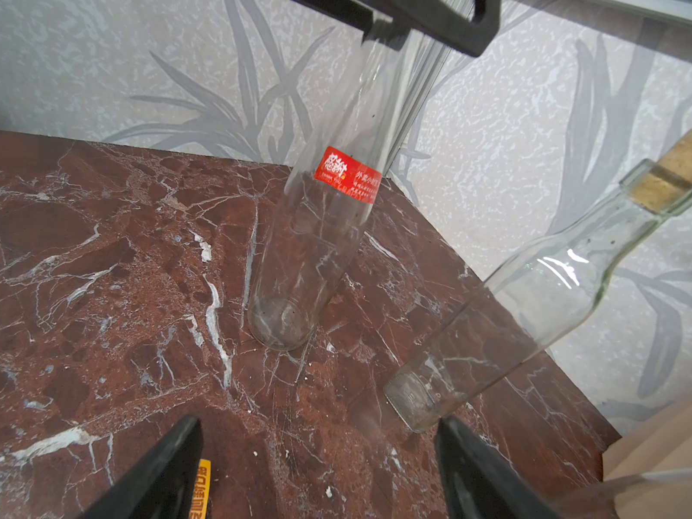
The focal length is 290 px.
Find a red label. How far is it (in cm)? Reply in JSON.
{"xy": [340, 171], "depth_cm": 17.5}
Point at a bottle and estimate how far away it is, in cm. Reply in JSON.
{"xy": [548, 285], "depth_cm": 18.4}
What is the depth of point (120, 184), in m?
0.38
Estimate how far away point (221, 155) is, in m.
0.58
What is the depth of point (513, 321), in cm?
19.9
